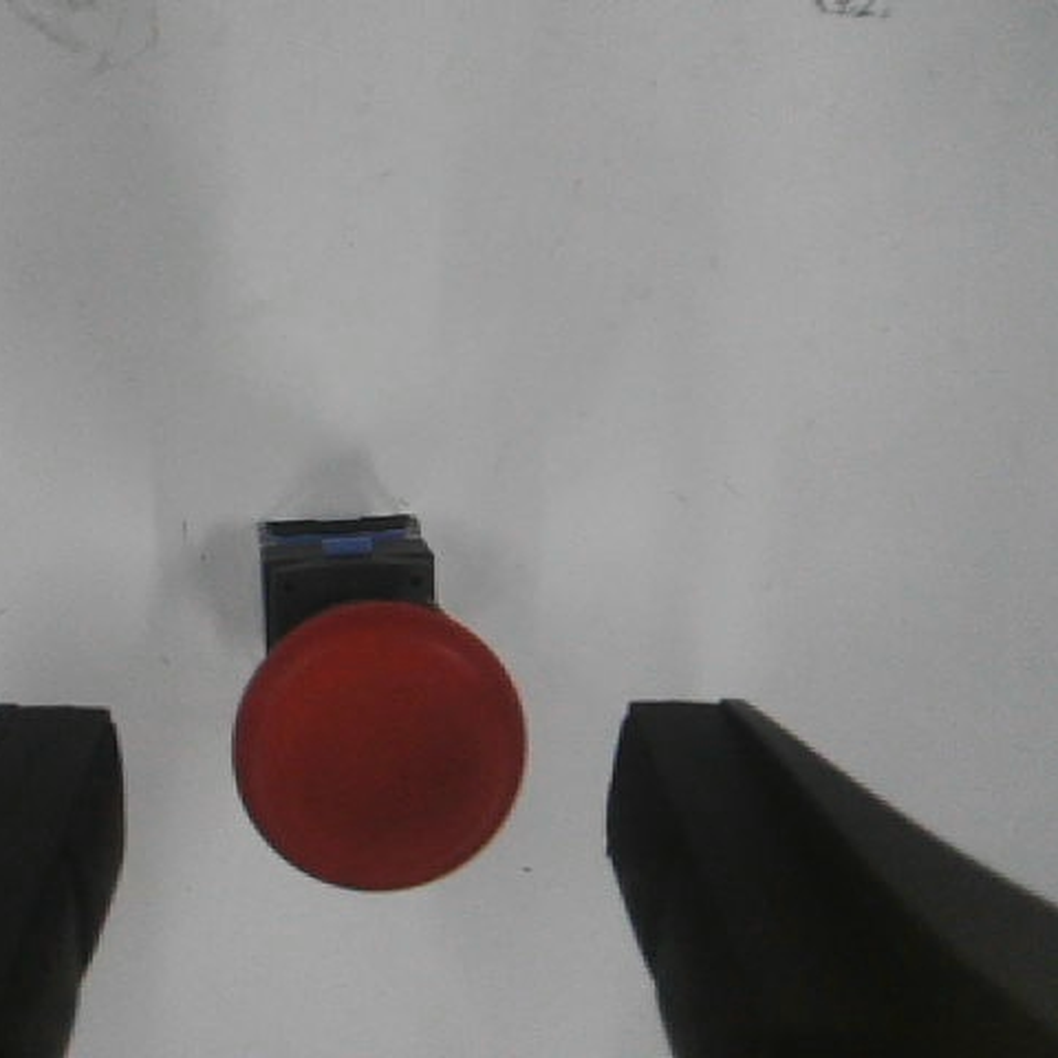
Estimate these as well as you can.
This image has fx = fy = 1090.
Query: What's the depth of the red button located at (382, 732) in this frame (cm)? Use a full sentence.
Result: From where the picture was taken, the red button located at (382, 732) is about 14.3 centimeters away.
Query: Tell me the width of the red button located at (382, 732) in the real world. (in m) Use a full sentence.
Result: To fit around the red button located at (382, 732), the fingers should spread 0.039 meters.
